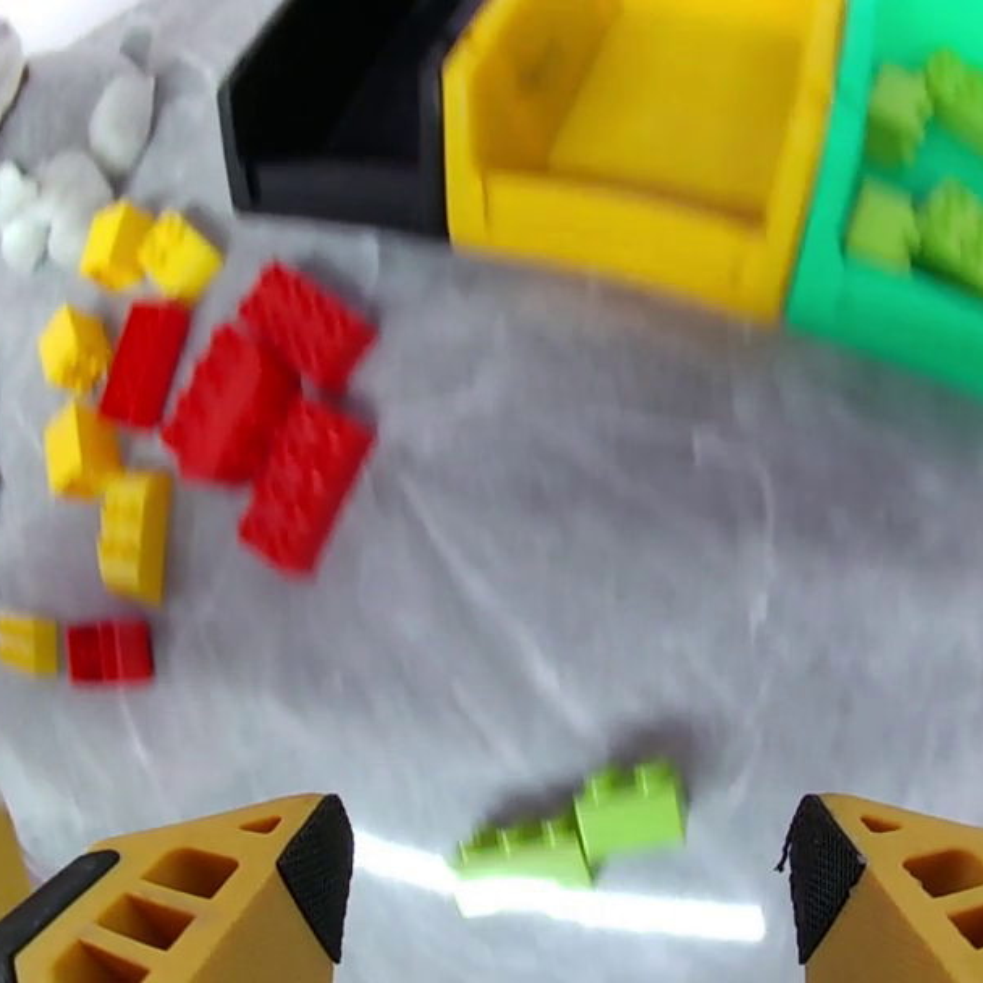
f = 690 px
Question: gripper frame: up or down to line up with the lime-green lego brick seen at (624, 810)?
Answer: Down

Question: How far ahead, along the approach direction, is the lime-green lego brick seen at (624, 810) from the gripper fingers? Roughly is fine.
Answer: 3 inches

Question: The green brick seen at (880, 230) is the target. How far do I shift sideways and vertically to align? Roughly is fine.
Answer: Right: 4 inches / up: 3 inches

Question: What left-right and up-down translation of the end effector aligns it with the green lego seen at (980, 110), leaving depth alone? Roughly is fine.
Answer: Right: 7 inches / up: 5 inches

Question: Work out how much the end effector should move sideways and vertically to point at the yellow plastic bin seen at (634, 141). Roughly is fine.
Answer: Right: 1 inch / up: 4 inches

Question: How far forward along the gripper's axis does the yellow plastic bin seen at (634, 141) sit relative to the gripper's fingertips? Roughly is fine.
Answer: 9 inches

